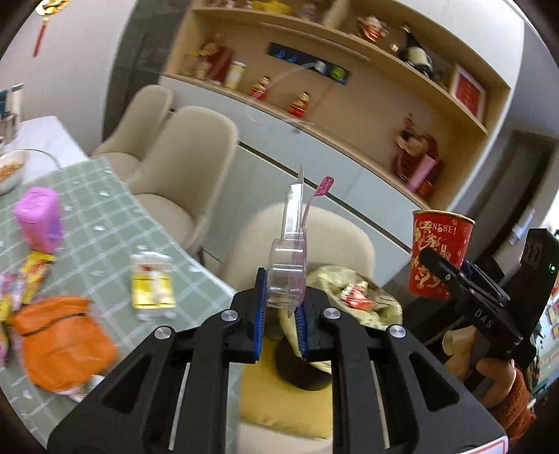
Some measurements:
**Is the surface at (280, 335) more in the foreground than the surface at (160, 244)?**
no

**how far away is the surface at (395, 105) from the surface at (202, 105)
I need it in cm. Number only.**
98.6

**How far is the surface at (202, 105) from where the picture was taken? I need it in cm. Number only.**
93.1

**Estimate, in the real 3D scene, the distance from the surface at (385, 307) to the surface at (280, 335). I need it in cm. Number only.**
27.2

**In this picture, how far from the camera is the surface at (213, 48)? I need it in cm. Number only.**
97.5

